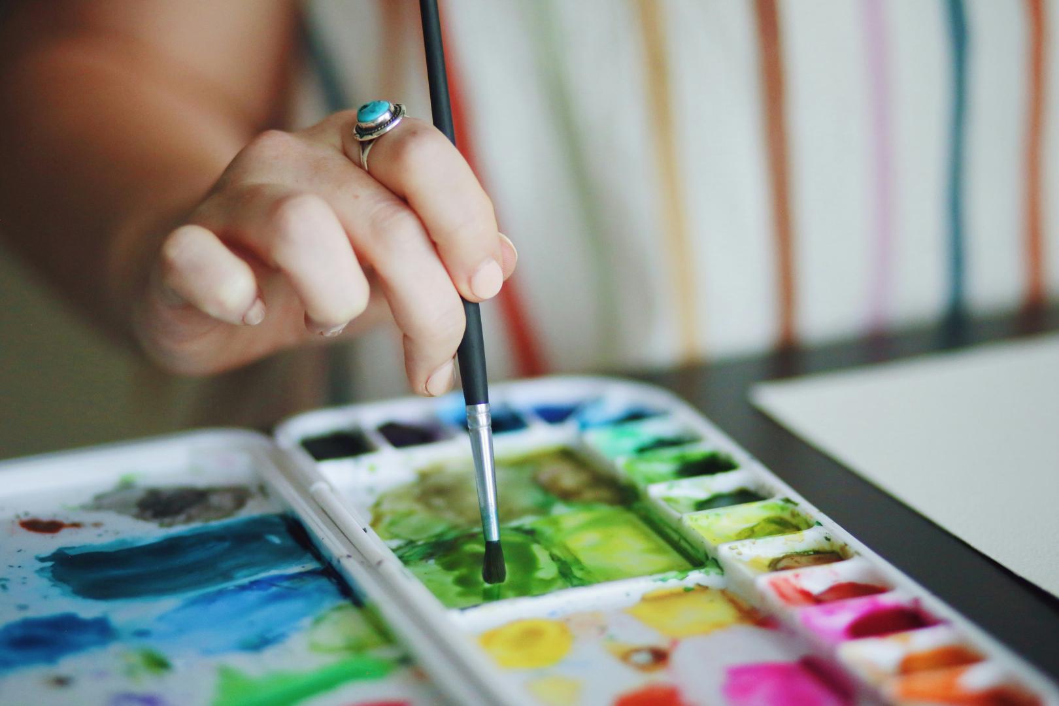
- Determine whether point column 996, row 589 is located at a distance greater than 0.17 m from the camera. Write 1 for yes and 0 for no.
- 1
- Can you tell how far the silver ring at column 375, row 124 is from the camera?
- It's 43.0 cm away.
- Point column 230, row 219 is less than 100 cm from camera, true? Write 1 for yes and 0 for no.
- 1
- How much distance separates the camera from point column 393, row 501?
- Roughly 47.0 cm from the viewpoint.
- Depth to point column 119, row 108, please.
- Looks like 61.5 cm.
